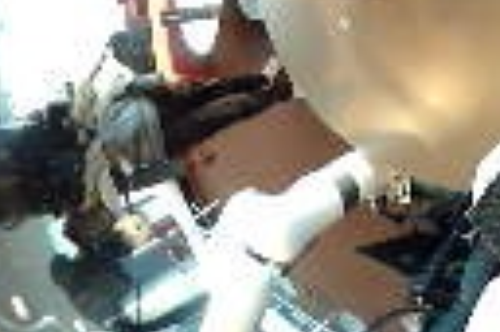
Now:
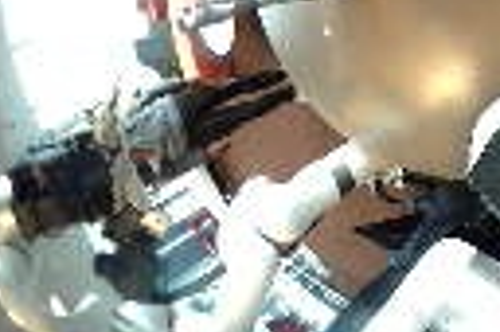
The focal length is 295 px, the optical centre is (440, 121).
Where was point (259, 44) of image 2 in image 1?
[246, 47]
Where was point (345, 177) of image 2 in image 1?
[350, 189]
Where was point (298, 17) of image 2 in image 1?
[305, 9]
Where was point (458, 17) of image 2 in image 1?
out of view
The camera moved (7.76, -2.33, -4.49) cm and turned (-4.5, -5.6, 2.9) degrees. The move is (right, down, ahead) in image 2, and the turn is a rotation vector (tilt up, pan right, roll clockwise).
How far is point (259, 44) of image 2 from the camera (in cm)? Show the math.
In image 1: (246, 47)
Lens distortion: too large to triangulate
Depth by eye ≈ 220.1 cm
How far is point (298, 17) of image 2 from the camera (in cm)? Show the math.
In image 1: (305, 9)
Lens distortion: too large to triangulate
Depth by eye ≈ 55.4 cm
